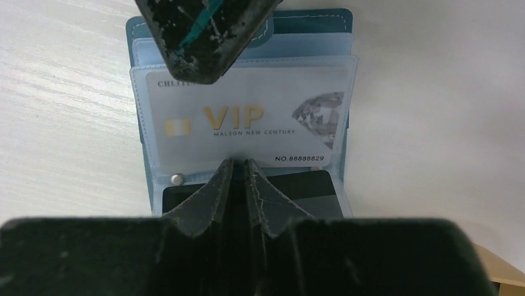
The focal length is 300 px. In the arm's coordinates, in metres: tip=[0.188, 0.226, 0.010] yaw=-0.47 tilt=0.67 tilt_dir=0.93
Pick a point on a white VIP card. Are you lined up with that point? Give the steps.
White VIP card: at (268, 115)
Where the gripper would land if lowered straight down: (238, 164)
Offset right in the image ~ 0.012 m
Offset up in the image ~ 0.026 m
Image right, in the arm's axes = (cos(yaw), sin(yaw)) = (cos(-0.47), sin(-0.47)) = (0.892, -0.453)
Image up, in the arm's axes = (-sin(yaw), cos(yaw)) = (0.453, 0.892)
Move = offset right * image right + offset up * image up = 0.012 * (0.892, -0.453) + 0.026 * (0.453, 0.892) = (0.022, 0.018) m
New position = tip + move = (0.188, 0.226) + (0.022, 0.018) = (0.210, 0.244) m
Length of the move = sqrt(0.022**2 + 0.018**2) = 0.028 m
Lined up (within 0.02 m)? 0.028 >= 0.02, so no
